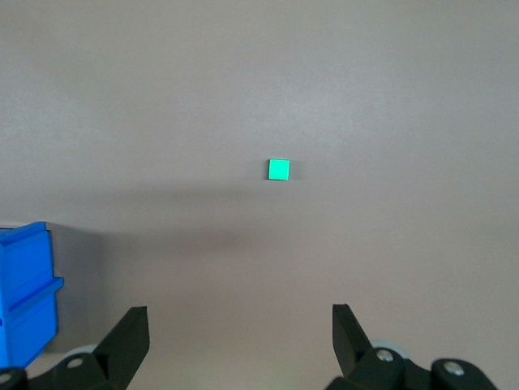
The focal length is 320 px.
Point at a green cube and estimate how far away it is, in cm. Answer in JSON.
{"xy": [278, 166], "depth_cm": 56.8}
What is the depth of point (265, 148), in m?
0.588
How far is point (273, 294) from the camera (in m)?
0.635
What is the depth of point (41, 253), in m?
0.592
